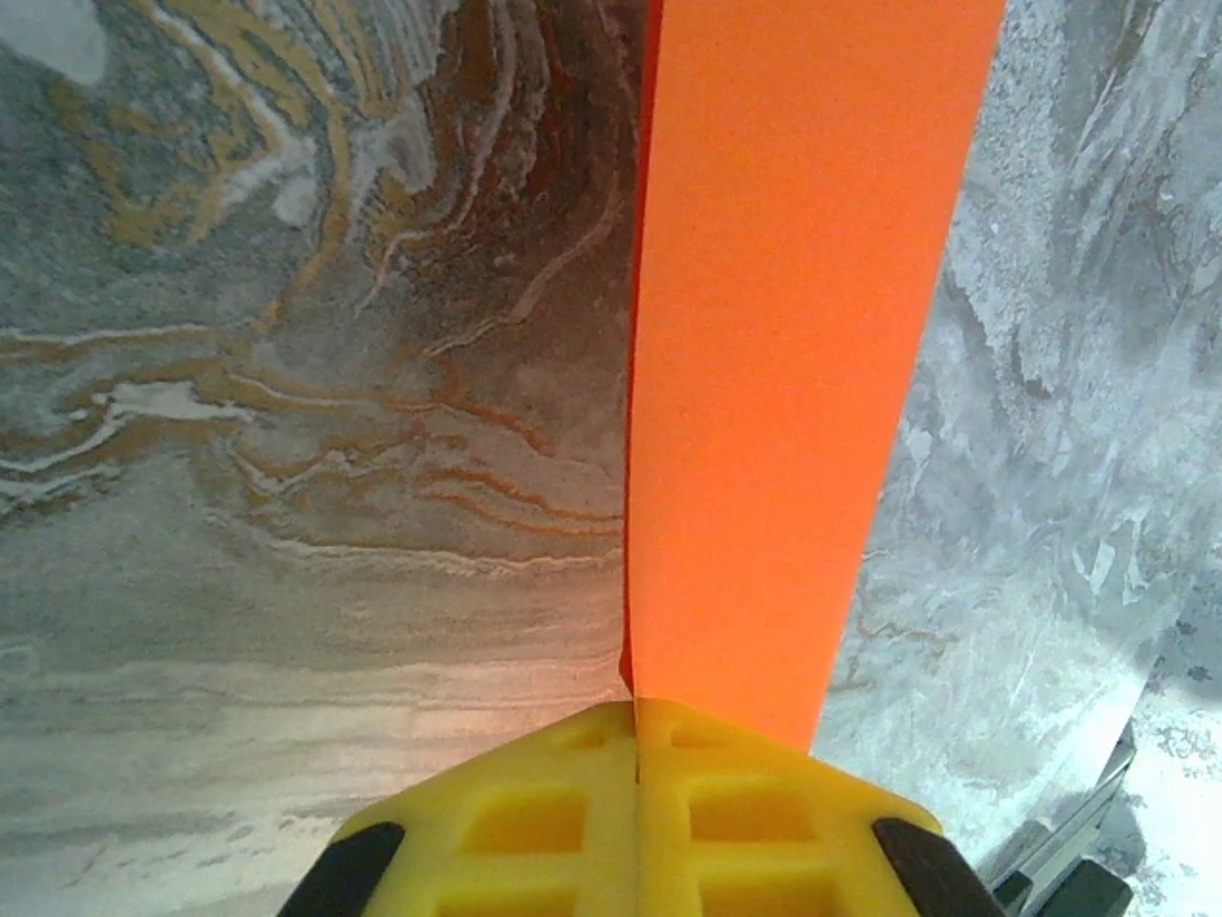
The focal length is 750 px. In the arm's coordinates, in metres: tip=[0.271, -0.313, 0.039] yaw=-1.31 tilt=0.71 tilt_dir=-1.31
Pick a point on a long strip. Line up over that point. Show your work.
Long strip: pixel (800, 346)
Spot straight below the gripper: (526, 647)
Offset right in the picture ≈ 0.045 m
Offset up in the picture ≈ 0.038 m
Picture right, in the arm's axes = (cos(yaw), sin(yaw)) = (cos(-1.31), sin(-1.31)) = (0.258, -0.966)
Picture up, in the arm's axes = (-sin(yaw), cos(yaw)) = (0.966, 0.258)
Move = offset right × picture right + offset up × picture up = 0.045 × (0.258, -0.966) + 0.038 × (0.966, 0.258) = (0.048, -0.034) m
New position = tip + move = (0.271, -0.313) + (0.048, -0.034) = (0.319, -0.347) m
Length of the move = √(0.048² + (-0.034)²) = 0.059 m
Lined up to begin with (within 0.02 m)? 0.059 ≥ 0.02, so no
